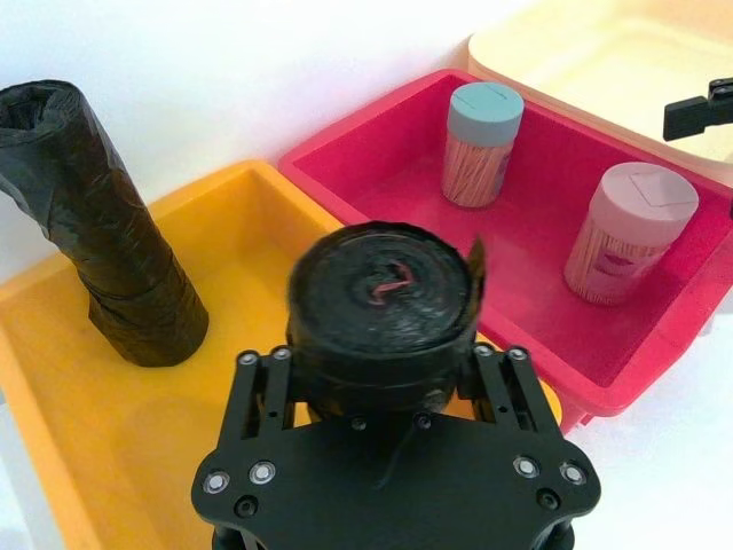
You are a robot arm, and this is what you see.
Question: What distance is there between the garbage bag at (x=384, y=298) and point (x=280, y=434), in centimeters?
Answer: 4.3 cm or so.

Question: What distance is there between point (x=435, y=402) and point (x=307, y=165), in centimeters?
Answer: 22.3 cm or so.

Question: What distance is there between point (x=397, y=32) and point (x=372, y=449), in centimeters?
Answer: 31.3 cm or so.

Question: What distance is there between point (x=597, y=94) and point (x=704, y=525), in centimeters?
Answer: 38.4 cm or so.

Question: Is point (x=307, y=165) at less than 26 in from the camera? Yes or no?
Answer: yes

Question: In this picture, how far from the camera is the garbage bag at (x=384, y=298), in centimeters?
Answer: Close to 11.4 cm.

